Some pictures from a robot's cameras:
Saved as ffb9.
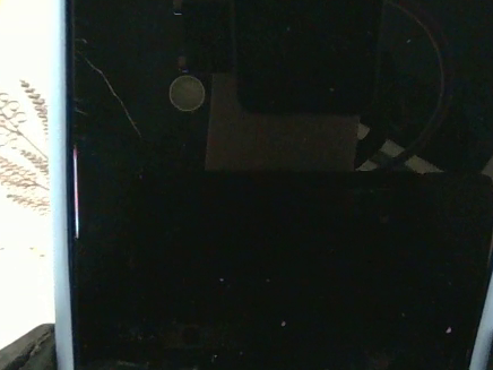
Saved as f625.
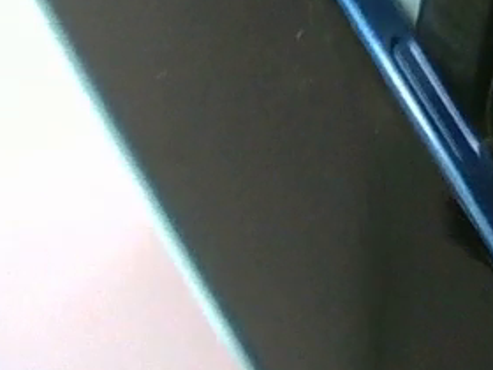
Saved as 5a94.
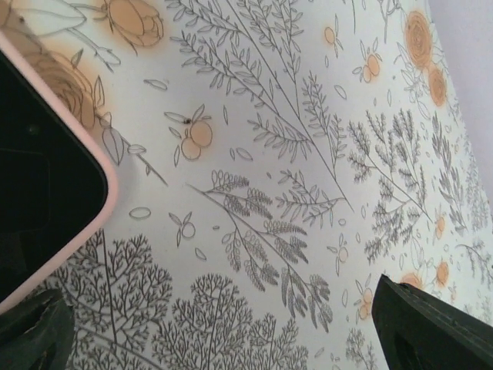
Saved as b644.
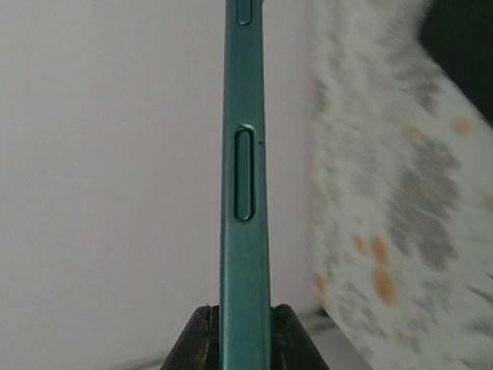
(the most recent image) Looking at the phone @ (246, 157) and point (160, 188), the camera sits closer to the phone @ (246, 157).
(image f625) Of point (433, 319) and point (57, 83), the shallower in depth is point (433, 319).
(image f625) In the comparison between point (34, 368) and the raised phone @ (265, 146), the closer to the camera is the raised phone @ (265, 146).
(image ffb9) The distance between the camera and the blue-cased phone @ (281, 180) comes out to 8 cm.
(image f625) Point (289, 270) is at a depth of 13 cm.
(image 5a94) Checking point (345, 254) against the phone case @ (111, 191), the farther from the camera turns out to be point (345, 254).
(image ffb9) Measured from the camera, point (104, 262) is 8 cm away.
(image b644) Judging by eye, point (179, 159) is 52 cm from the camera.
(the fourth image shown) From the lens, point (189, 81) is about 49 cm away.
